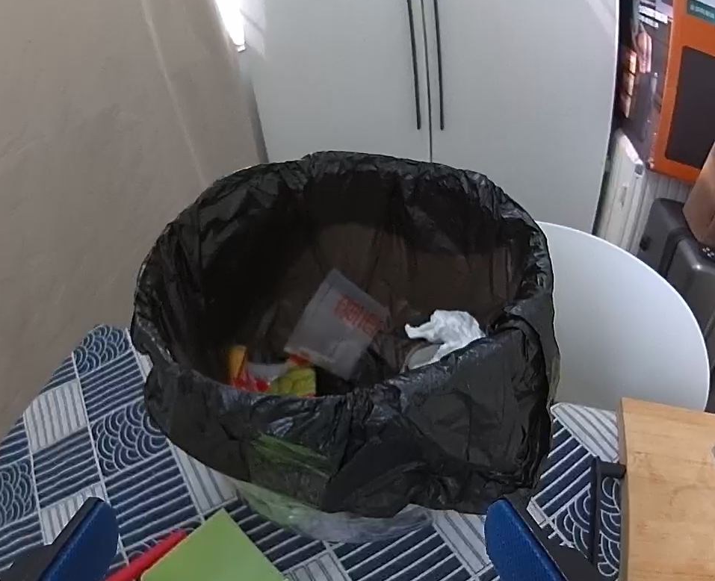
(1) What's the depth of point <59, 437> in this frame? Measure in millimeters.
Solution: 375
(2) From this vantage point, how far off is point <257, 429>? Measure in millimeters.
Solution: 174
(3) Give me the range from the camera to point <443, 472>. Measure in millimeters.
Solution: 193
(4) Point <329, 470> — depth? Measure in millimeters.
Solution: 174
